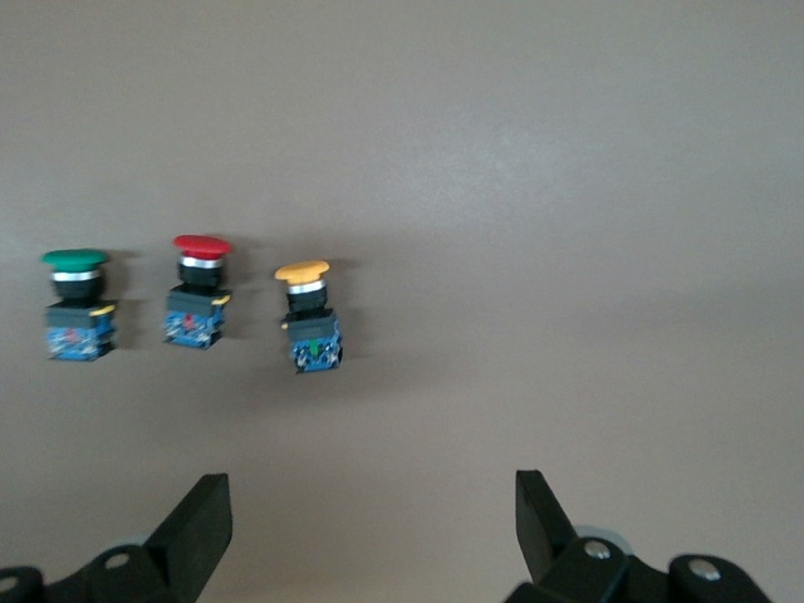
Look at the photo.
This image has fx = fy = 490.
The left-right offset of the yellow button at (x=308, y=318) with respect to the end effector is 6 cm to the left.
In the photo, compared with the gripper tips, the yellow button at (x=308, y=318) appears higher.
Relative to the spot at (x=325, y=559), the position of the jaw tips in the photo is higher.
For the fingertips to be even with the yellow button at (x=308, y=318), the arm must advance 19 cm.
